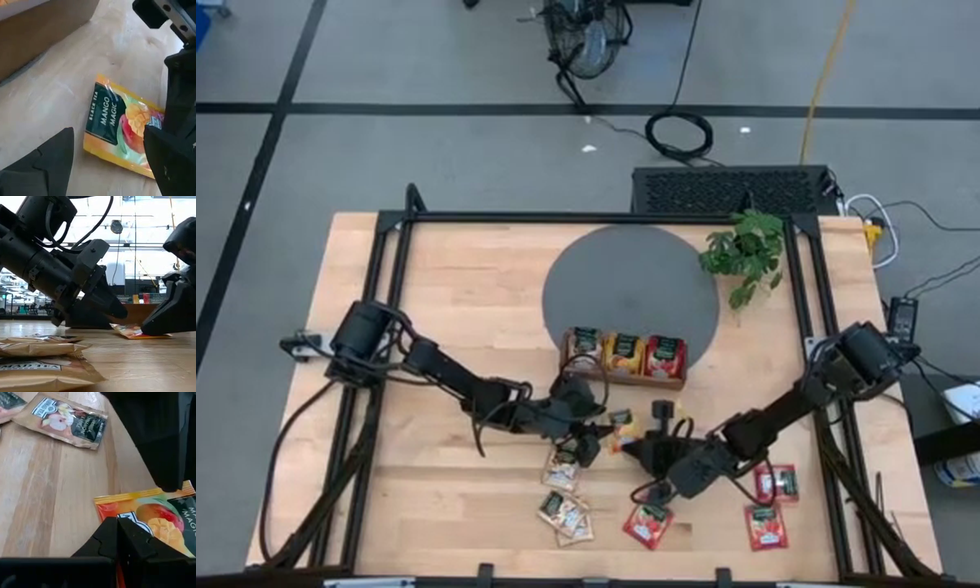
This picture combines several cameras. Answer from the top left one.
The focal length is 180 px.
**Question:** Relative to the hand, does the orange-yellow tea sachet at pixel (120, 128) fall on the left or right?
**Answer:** right

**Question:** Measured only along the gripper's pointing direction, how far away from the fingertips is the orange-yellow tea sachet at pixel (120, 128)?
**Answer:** 2.2 cm

